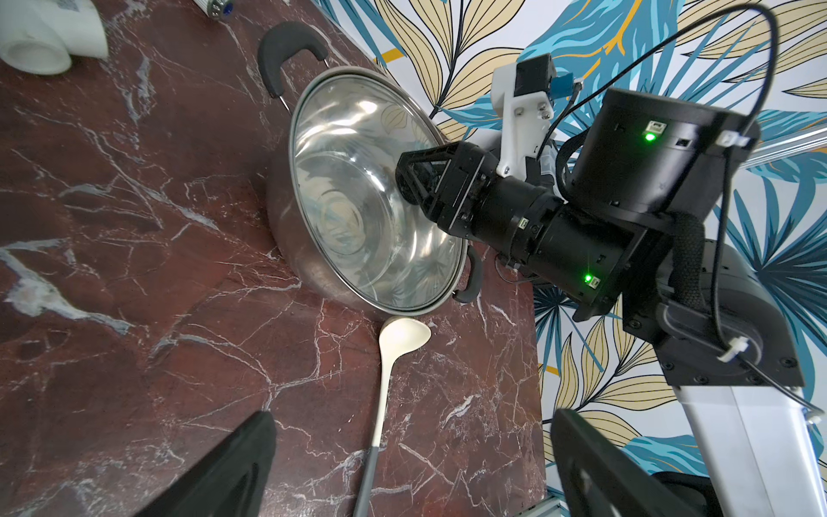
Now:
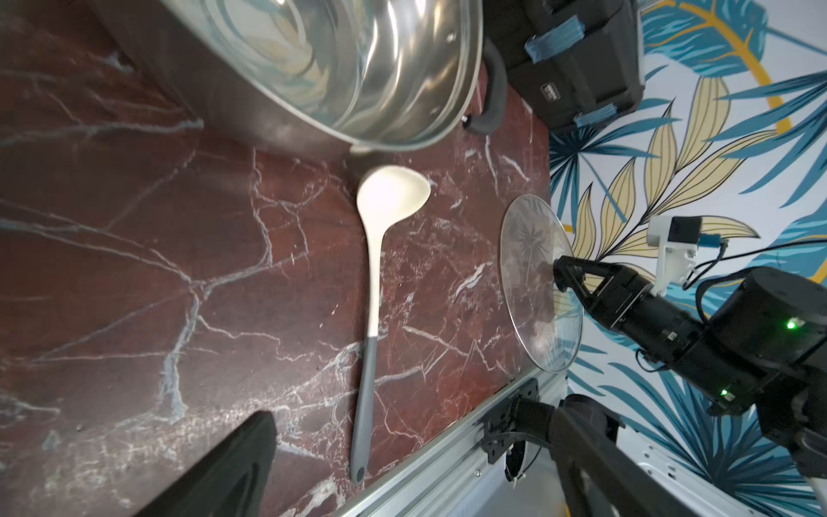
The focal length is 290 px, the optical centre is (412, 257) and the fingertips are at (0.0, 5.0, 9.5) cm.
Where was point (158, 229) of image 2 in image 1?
[263, 347]
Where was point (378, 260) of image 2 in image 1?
[387, 382]
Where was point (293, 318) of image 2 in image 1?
[323, 420]
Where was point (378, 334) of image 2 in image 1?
[379, 445]
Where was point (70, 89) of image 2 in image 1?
[247, 269]
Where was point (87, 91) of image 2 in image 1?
[253, 270]
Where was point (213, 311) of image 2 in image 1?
[277, 406]
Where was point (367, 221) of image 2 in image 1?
[383, 351]
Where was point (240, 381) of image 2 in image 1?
[280, 465]
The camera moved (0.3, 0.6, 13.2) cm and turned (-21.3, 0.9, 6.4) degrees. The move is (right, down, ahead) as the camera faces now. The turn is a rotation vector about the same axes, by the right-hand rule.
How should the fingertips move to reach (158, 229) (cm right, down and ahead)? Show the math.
Match in image 1: (263, 347)
Lens distortion: small
With the camera's turn undone = (263, 347) rotated by (21.3, -0.9, -6.4) degrees = (270, 252)
Disparity in x = 270 - 158 = 112 px
Pixels from centre = 270 - 412 = -142 px
Depth = (focal length × move right - pixels from centre × move ahead) / disparity = (290 × 0.3 - (-142) × 13.2) / 112 = (87 - (-1874.4)) / 112 = 1961.4 / 112 = 17.5 cm
Right of the camera = (x - centre x) × depth / focal length = (158 - 412) × 17.5 / 290 = -15.3 cm
Down from the camera = (y - centre y) × depth / focal length = (229 - 257) × 17.5 / 290 = -1.7 cm
Offset = (right, down, depth) - fingertips = (-15.3, -1.7, 17.5) - (0.0, 5.0, 9.5) = (-15.3, -6.7, 8.0) cm
Would closing now pinch that exact spot? no
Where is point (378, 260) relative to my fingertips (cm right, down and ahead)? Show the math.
Match in image 1: (387, 382)
Lens distortion: small, but non-square pixels can throw off triangulation
Estimated depth ≈ 29.8 cm
Right of the camera = (x - centre x) × depth / focal length = (378 - 412) × 29.8 / 290 = -3.5 cm
Down from the camera = (y - centre y) × depth / focal length = (260 - 257) × 29.8 / 290 = 0.3 cm
Offset = (right, down, depth) - fingertips = (-3.5, 0.3, 29.8) - (0.0, 5.0, 9.5) = (-3.5, -4.7, 20.3) cm
Would closing now pinch that exact spot? no
